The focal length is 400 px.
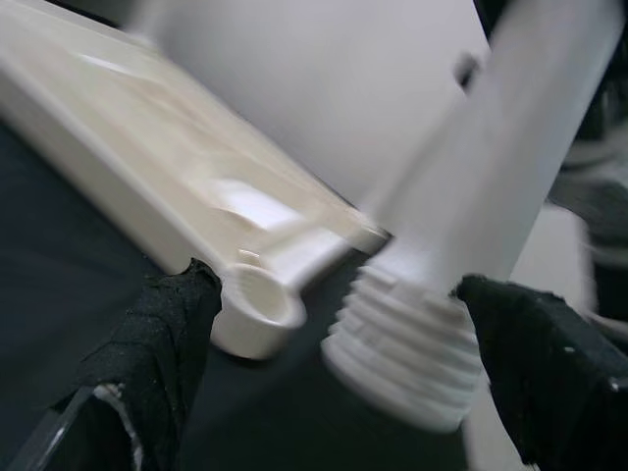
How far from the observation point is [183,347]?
7.5 centimetres

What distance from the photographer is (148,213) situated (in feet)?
0.854

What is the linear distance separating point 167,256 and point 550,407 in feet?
0.762

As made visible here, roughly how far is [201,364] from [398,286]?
6.5 centimetres

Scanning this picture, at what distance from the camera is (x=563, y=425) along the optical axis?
0.216 feet

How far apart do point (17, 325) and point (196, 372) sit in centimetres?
13.5

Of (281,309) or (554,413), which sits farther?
(281,309)

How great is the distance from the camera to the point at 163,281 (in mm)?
90

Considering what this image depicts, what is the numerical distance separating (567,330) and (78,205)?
0.267 metres

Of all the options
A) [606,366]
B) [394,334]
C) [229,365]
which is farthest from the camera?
[229,365]

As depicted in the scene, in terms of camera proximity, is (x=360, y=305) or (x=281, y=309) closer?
(x=360, y=305)

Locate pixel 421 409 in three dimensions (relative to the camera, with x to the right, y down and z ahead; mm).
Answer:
(29, 49, 118)

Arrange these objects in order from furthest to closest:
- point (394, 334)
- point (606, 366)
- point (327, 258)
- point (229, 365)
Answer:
1. point (327, 258)
2. point (229, 365)
3. point (394, 334)
4. point (606, 366)

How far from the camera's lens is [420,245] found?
5.20 inches

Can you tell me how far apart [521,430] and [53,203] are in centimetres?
26.2

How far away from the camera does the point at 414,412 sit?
11.8 centimetres

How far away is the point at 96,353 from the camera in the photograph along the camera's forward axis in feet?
0.203

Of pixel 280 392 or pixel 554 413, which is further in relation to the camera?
pixel 280 392

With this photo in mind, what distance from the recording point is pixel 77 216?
0.242m

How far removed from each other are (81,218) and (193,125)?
0.222m

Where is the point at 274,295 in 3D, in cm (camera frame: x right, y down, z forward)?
(-3.0, 3.4, 25.5)

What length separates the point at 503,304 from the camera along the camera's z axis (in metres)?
0.086

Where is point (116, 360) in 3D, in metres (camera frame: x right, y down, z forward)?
(-0.031, 0.018, 0.060)
